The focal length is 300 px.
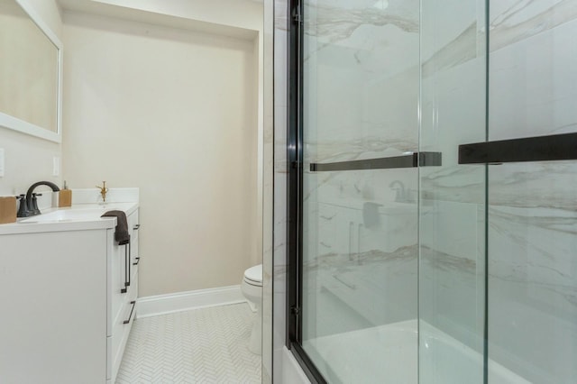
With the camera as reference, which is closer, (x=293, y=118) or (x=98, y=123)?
(x=293, y=118)

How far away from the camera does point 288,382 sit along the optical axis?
4.00ft

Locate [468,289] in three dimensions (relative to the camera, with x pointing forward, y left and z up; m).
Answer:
(0.84, -0.51, -0.28)

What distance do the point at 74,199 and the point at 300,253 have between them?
1932 millimetres

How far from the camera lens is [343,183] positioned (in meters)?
1.17

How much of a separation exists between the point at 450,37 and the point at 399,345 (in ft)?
3.37

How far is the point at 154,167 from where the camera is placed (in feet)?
8.15

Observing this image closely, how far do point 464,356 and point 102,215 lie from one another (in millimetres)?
1630

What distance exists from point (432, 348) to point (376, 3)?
3.85 ft

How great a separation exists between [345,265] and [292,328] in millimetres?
367

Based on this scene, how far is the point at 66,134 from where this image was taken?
2248 mm

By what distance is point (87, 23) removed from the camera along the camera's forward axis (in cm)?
228

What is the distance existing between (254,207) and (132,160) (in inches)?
42.4

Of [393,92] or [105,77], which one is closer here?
[393,92]

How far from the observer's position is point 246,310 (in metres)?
2.56

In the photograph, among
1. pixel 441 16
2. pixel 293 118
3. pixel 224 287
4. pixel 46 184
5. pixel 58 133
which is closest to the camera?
pixel 441 16

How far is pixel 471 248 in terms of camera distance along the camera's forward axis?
0.87 metres

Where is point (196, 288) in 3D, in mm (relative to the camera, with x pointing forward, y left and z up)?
(2619, 813, -853)

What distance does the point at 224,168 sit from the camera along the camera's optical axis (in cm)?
270

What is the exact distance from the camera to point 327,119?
4.06 feet

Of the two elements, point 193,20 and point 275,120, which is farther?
point 193,20

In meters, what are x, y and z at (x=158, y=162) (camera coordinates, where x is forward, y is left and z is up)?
(2.49, 1.09, 0.25)

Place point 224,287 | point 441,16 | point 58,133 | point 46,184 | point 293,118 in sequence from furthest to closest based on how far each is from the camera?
point 224,287, point 58,133, point 46,184, point 293,118, point 441,16
